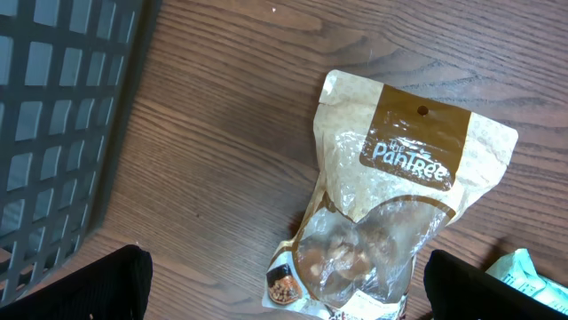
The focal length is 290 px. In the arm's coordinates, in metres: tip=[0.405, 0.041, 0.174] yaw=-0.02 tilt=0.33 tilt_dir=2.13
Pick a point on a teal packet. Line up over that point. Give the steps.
Teal packet: at (513, 270)
Where the gripper would land: (318, 168)
Error right in the picture: about 0.157 m
Error up in the picture: about -0.074 m
Picture right, in the arm's axes = (cos(yaw), sin(yaw)) = (cos(-0.02), sin(-0.02)) = (1.000, -0.020)
Picture up, in the arm's axes = (-sin(yaw), cos(yaw)) = (0.020, 1.000)
Move = error right * picture right + error up * picture up = 0.157 * (1.000, -0.020) + (-0.074) * (0.020, 1.000) = (0.156, -0.077) m
New position = tip + move = (0.405, 0.041) + (0.156, -0.077) = (0.561, -0.036) m
Length of the move = sqrt(0.156^2 + (-0.077)^2) = 0.174 m
Lined up before the move (within 0.02 m)? 0.174 >= 0.02, so no
